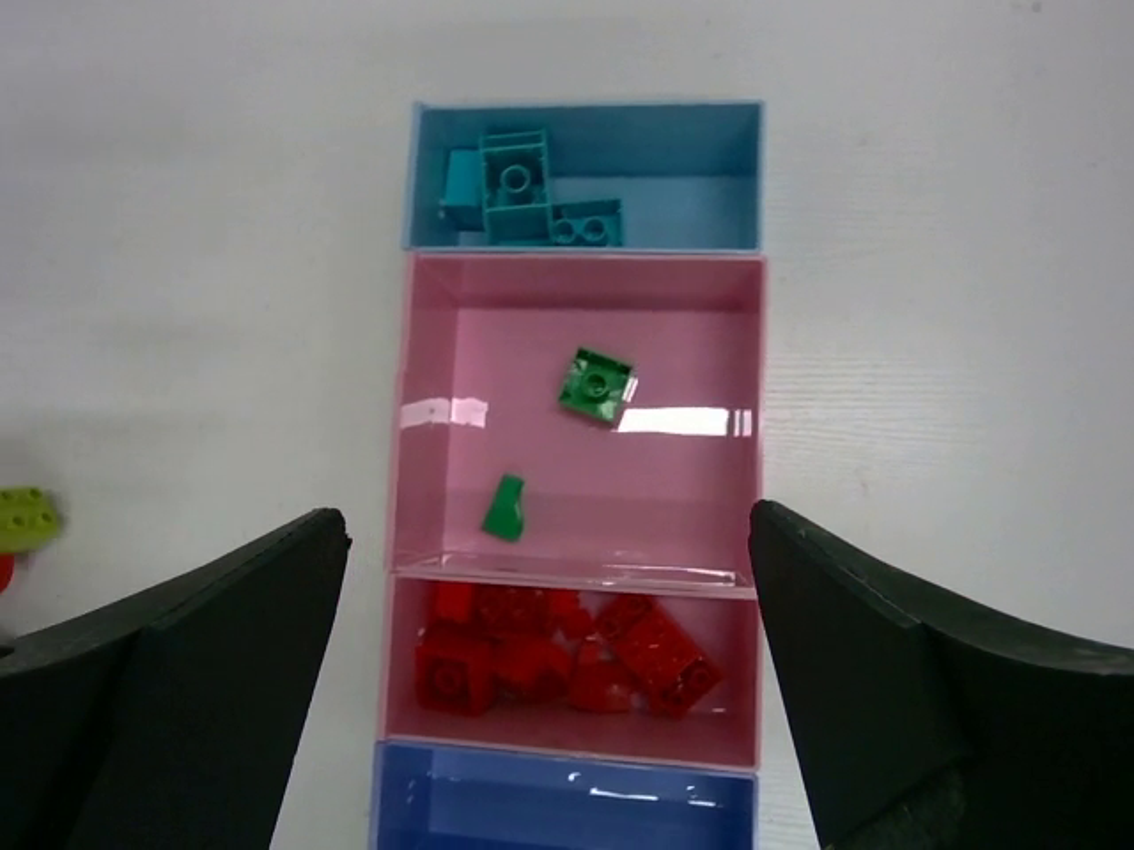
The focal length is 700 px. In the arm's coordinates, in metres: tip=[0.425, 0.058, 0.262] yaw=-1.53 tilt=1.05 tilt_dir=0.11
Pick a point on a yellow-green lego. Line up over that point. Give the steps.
Yellow-green lego: pixel (29, 521)
Going straight down, the gripper lands at: (610, 537)
Offset right in the image ~ -0.326 m
Offset up in the image ~ 0.011 m
Image right, in the arm's axes = (cos(yaw), sin(yaw)) = (cos(-1.53), sin(-1.53)) = (0.041, -0.999)
Image up, in the arm's axes = (-sin(yaw), cos(yaw)) = (0.999, 0.041)
Move = offset right * image right + offset up * image up = -0.326 * (0.041, -0.999) + 0.011 * (0.999, 0.041) = (-0.002, 0.326) m
Target = tip + move = (0.425, 0.058) + (-0.002, 0.326) = (0.423, 0.384) m
Distance to move = sqrt((-0.002)**2 + 0.326**2) = 0.326 m
Already lined up (within 0.02 m)? 0.326 >= 0.02, so no
